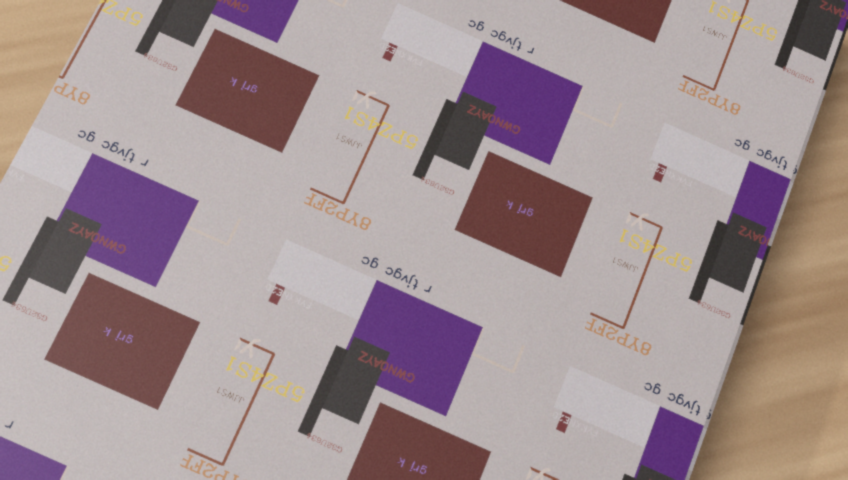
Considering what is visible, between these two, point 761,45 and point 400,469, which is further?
point 761,45

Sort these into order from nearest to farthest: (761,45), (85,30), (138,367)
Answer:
1. (138,367)
2. (85,30)
3. (761,45)

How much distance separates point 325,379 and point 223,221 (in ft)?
0.135

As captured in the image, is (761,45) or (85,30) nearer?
(85,30)

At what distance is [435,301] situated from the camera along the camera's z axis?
0.505 m

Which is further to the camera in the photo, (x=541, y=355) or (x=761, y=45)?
(x=761, y=45)

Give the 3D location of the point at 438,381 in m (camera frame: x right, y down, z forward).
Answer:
(0.003, 0.030, 0.497)

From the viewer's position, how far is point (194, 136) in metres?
0.510

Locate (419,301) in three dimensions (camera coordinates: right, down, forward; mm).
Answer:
(-1, 13, 504)

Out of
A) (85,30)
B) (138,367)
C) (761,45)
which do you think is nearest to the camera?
(138,367)

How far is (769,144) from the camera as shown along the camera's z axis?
0.539 metres

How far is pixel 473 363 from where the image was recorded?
0.500 metres

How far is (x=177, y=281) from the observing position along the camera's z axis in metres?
0.495

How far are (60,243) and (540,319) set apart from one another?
0.337 feet

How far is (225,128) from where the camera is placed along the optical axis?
1.681ft

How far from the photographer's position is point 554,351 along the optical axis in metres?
0.506

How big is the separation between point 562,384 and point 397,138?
0.066 meters

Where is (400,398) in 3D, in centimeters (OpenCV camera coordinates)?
(-0.5, 3.3, 49.4)

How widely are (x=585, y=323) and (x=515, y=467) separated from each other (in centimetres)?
3.8

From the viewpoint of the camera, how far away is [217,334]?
1.612ft

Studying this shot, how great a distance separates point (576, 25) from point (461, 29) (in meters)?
0.027

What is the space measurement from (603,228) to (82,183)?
4.48 inches

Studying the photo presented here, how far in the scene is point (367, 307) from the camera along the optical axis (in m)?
0.501
